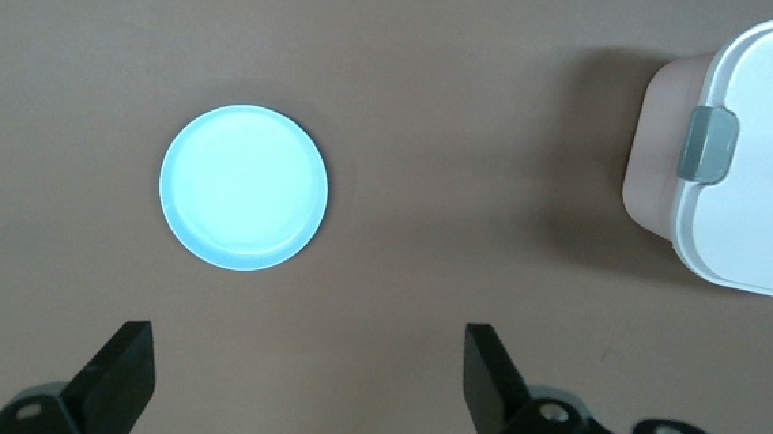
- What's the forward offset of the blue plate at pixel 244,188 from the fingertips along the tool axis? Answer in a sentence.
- Along the gripper's pointing direction, the blue plate at pixel 244,188 lies ahead of the fingertips by 434 millimetres.
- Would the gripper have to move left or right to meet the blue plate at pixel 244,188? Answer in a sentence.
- From the hand's current position, the blue plate at pixel 244,188 is to the left.
